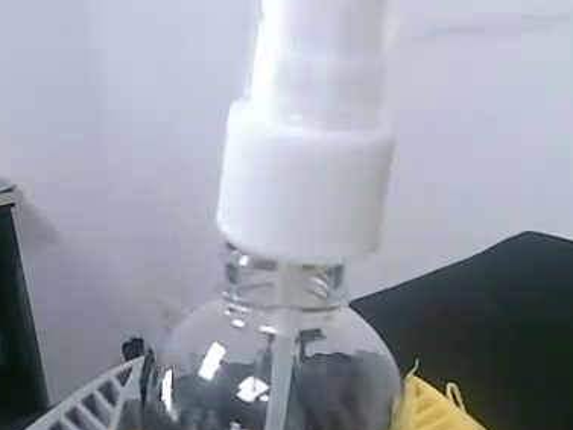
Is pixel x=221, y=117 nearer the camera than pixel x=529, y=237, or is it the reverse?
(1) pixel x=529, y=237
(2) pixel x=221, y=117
1

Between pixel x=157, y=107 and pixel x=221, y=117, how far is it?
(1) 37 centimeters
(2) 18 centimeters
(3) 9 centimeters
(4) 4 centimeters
2

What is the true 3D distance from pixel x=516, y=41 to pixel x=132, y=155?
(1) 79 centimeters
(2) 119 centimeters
1

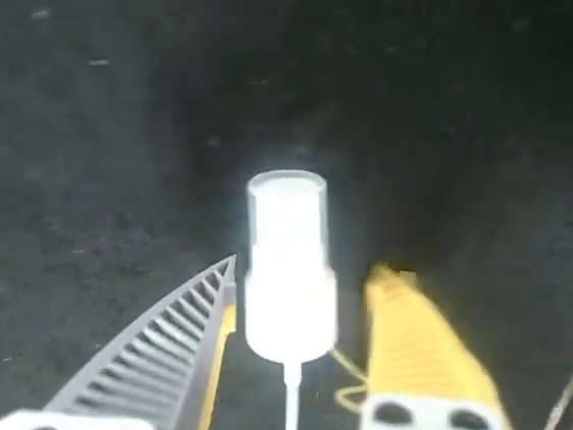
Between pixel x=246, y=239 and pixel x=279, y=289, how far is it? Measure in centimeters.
2 centimeters

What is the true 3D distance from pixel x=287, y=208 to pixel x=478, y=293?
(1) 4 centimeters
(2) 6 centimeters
2

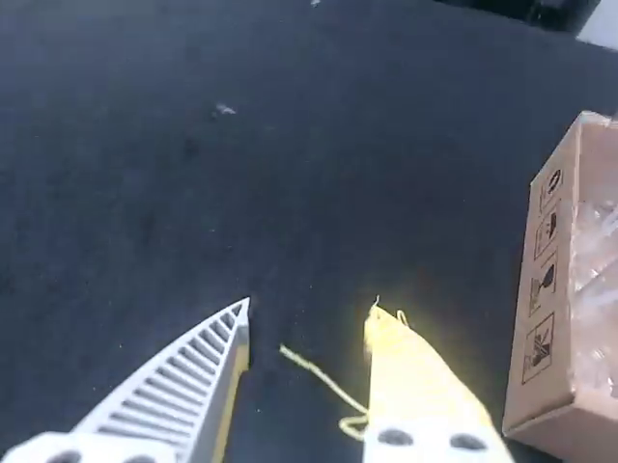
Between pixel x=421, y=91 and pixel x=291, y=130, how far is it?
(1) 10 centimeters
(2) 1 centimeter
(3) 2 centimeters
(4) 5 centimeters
1

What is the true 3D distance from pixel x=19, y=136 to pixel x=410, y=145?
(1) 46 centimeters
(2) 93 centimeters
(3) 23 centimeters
3

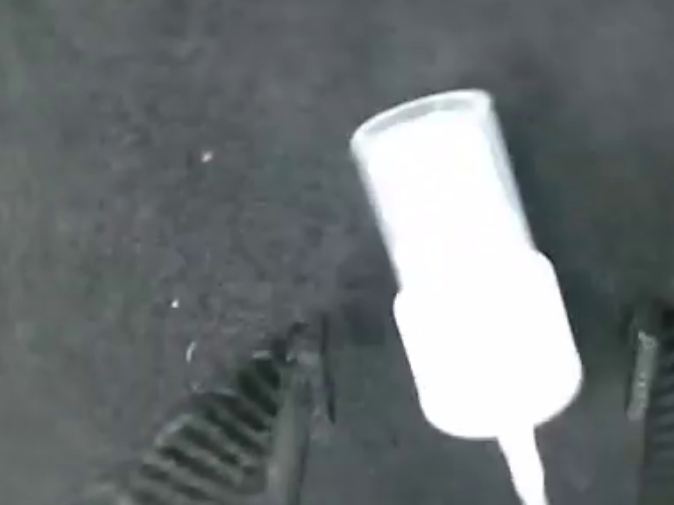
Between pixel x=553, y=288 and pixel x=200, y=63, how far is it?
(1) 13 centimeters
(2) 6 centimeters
2

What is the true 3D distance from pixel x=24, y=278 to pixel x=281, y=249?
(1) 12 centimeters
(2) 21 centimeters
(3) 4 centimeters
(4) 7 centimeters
3

